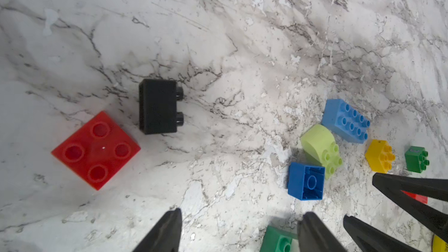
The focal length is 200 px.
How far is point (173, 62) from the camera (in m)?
0.163
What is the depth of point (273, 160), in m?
0.212
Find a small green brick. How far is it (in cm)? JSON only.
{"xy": [276, 244], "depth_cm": 18.5}
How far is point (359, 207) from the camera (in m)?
0.288
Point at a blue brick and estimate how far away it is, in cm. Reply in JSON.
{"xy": [306, 175], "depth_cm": 20.9}
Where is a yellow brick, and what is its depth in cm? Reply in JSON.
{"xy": [381, 157], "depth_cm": 28.6}
